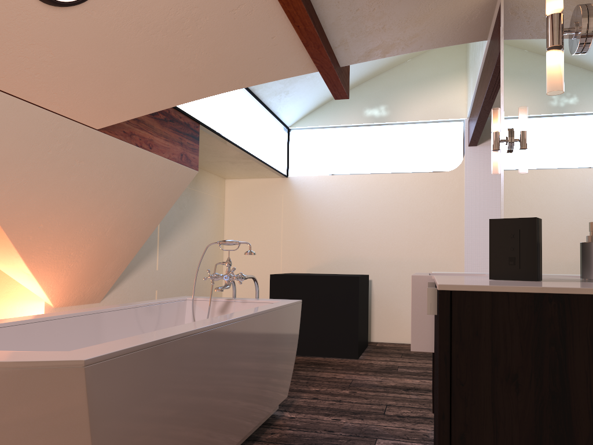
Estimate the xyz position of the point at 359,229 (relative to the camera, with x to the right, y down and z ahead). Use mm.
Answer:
(725, -160, 5919)

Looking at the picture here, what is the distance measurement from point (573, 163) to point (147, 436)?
56.2 inches

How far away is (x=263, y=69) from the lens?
289cm

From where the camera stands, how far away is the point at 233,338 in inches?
82.6

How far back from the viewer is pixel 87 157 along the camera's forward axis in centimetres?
273

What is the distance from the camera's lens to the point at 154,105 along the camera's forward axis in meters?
2.71

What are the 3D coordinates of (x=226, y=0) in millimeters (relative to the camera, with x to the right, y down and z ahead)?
(-302, -1040, 2205)

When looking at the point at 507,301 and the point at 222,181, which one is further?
the point at 222,181

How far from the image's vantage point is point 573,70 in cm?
143

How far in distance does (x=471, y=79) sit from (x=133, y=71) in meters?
3.90

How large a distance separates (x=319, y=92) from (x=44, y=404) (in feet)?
16.7

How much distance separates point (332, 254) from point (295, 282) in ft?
3.82

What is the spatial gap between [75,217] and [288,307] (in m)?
1.35

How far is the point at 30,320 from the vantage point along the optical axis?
196 cm

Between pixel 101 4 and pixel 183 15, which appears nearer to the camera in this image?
pixel 101 4

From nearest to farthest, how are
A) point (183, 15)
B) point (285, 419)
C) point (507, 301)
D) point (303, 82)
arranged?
point (507, 301) < point (183, 15) < point (285, 419) < point (303, 82)

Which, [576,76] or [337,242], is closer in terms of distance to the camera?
[576,76]

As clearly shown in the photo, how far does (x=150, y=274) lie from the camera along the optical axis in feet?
15.4

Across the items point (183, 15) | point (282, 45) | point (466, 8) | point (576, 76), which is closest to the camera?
point (576, 76)

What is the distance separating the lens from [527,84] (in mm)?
2092

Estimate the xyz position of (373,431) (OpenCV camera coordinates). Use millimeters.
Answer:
(412, 1006, 2733)

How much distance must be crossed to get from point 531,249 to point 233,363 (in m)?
1.27

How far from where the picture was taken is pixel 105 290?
3903mm
